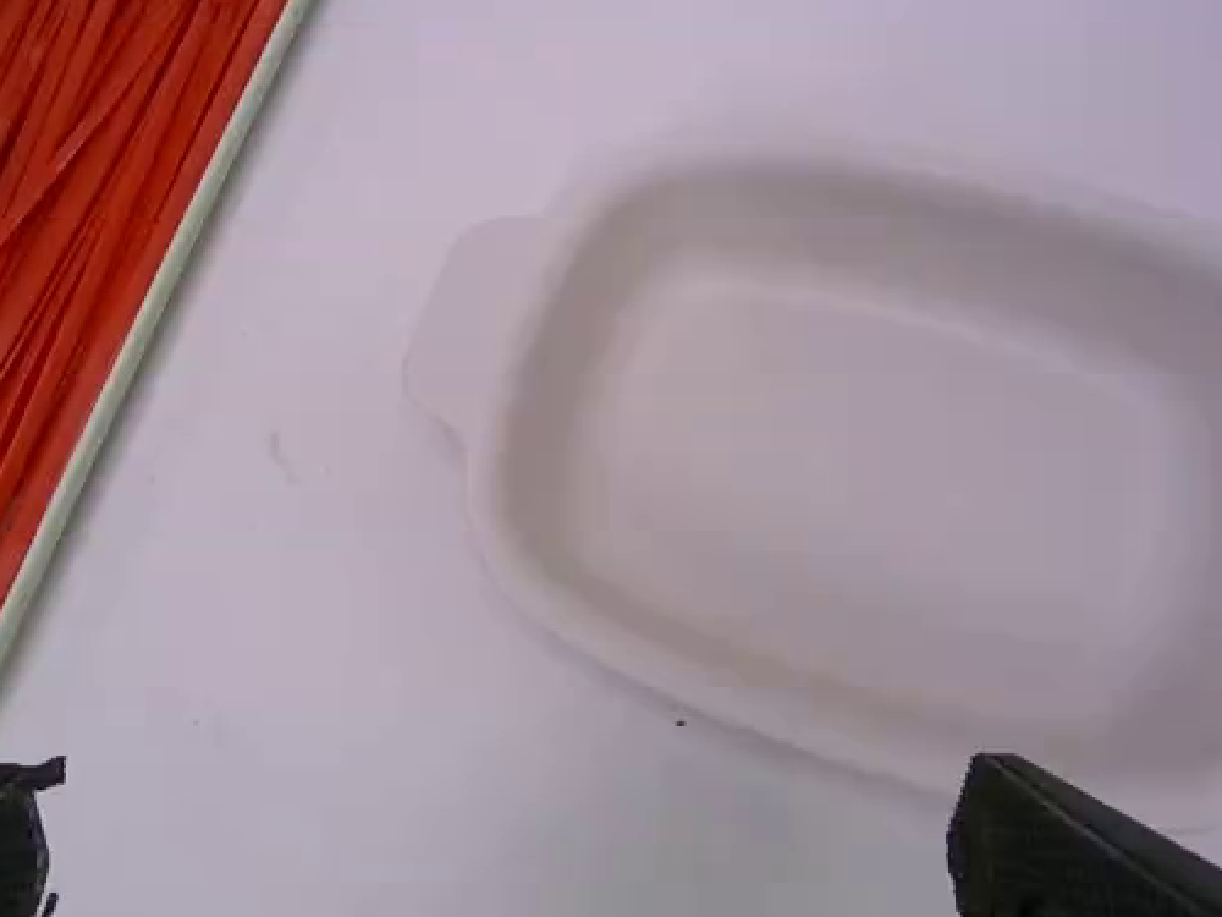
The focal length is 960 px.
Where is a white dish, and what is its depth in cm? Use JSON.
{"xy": [883, 463], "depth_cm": 25.6}
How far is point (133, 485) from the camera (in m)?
0.296
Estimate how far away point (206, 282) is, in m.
0.311
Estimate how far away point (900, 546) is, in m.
0.249
